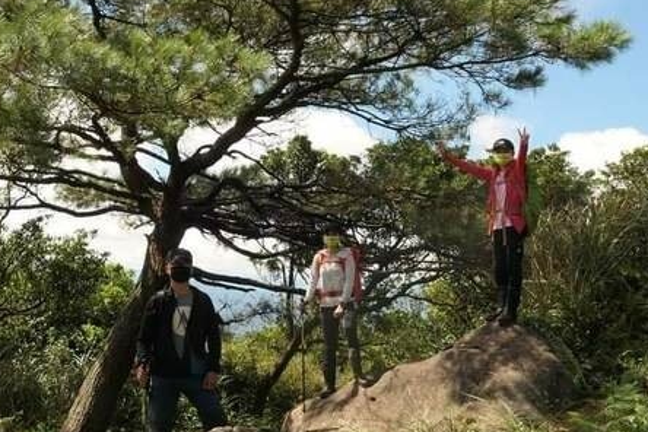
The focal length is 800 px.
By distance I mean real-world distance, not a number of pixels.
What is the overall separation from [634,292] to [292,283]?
12.7 feet

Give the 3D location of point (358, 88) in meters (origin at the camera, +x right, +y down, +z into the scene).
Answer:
(0.35, -1.34, 8.45)

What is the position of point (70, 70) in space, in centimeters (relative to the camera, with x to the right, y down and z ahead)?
(-181, -104, 555)

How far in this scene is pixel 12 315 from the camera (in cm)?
1008

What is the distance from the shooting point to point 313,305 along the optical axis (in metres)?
7.82

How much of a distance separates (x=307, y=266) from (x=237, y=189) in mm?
1479

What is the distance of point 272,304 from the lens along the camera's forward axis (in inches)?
394

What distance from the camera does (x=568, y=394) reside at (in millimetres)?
6502

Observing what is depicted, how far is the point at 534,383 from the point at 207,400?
252 centimetres

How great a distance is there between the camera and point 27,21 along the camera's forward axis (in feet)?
18.1

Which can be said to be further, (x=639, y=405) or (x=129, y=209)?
(x=129, y=209)

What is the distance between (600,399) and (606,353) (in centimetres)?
81

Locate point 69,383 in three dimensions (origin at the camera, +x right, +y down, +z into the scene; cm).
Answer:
(-297, 195, 919)

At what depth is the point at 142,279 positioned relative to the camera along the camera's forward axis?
8.12 metres

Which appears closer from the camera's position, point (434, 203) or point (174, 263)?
point (174, 263)

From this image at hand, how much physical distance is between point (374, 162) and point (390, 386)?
2.89 m

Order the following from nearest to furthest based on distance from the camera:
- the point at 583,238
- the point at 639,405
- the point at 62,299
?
the point at 639,405 → the point at 583,238 → the point at 62,299

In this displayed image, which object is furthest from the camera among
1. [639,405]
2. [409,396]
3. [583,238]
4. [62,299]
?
[62,299]

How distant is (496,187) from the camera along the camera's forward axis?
6.80 meters

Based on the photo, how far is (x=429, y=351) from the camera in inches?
355

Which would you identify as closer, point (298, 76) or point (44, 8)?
point (44, 8)

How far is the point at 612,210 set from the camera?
8.17m

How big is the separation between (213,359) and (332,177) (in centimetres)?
321
